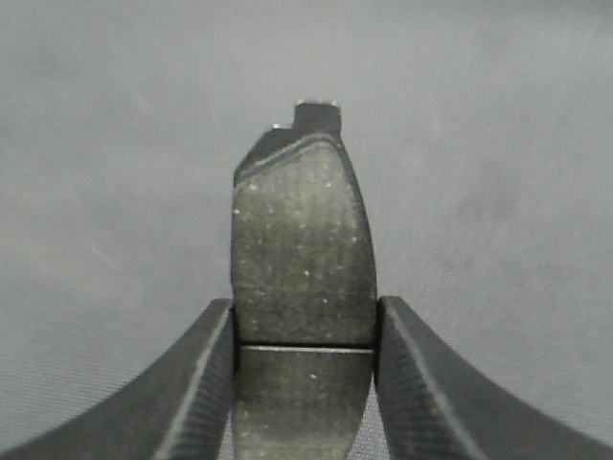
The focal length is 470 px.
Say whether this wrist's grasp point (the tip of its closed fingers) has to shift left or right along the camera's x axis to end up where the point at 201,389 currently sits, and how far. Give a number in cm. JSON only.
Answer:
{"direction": "left", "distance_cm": 1.8}

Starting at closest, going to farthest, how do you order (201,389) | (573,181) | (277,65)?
(201,389), (573,181), (277,65)

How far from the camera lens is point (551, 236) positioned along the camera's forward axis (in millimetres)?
336

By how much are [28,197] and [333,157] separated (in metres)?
0.359

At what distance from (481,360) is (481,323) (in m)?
0.024

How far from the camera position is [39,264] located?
36.0cm

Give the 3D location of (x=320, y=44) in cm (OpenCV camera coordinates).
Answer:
(1.3, -15.7, 43.7)

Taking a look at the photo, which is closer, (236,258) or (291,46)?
(236,258)

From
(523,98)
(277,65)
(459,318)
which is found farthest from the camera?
(277,65)

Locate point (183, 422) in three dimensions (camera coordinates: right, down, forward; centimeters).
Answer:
(-1.8, 3.0, 6.9)

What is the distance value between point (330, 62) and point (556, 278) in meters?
0.254

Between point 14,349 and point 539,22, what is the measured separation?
501 mm

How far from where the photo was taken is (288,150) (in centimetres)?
11.4

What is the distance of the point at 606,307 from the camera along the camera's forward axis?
31.2 cm

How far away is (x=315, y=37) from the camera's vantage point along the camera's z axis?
1.448 ft

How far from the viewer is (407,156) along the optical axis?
1.231 ft

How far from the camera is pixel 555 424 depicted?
2.66 inches

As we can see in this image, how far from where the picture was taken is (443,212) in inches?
13.83

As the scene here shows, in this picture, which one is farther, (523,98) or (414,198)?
(523,98)

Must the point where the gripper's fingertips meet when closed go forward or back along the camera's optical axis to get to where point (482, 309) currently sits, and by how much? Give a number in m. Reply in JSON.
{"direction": "forward", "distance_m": 0.198}

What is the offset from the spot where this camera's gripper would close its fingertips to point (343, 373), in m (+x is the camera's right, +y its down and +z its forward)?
(0.009, 0.009, -0.003)

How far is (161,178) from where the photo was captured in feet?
1.264

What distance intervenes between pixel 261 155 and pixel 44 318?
30.1 cm

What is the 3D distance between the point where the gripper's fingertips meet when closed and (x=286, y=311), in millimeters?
11

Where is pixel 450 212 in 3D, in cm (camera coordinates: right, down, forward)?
(10.7, -0.2, 35.1)

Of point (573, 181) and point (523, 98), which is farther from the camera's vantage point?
point (523, 98)

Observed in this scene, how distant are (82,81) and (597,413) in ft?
1.564
